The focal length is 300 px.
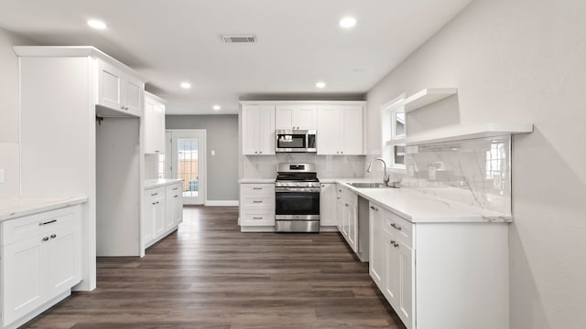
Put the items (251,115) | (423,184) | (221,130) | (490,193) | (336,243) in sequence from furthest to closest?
(221,130)
(251,115)
(336,243)
(423,184)
(490,193)

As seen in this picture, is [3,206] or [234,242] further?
[234,242]

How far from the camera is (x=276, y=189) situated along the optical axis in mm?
4984

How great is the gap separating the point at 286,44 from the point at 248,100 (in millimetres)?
2453

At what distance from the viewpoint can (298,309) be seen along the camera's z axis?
245 centimetres

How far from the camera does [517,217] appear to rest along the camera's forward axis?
5.95 feet

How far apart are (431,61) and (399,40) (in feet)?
1.26

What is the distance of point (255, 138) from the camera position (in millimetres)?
5395

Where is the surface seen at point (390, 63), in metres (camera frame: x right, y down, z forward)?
(1.22, -1.26, 3.76)

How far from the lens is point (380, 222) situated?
8.36 ft

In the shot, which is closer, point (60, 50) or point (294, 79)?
point (60, 50)

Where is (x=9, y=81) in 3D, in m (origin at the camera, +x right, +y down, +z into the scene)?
(-2.55, -0.75, 2.71)

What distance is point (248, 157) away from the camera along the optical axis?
572cm

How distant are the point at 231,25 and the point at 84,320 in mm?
2692

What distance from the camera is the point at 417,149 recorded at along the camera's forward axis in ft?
10.6

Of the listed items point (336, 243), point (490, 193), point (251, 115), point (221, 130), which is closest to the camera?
point (490, 193)

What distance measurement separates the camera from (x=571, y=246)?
1468mm

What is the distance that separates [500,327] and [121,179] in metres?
3.93

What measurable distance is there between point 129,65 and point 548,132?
4244 millimetres

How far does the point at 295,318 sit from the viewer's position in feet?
7.59

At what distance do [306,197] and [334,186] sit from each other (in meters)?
0.53

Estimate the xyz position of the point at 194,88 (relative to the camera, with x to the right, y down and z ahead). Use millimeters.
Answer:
(-1641, -1275, 5027)

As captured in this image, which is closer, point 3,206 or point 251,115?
point 3,206
